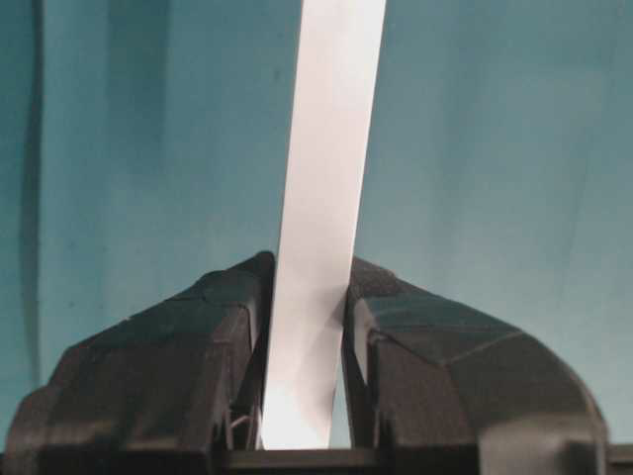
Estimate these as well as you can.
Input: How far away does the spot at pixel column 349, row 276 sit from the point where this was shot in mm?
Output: 127
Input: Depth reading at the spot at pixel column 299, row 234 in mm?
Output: 124
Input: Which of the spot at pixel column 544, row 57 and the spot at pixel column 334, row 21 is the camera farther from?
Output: spot at pixel column 544, row 57
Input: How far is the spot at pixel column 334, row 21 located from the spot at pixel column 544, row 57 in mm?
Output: 307
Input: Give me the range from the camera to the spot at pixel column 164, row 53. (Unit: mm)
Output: 374
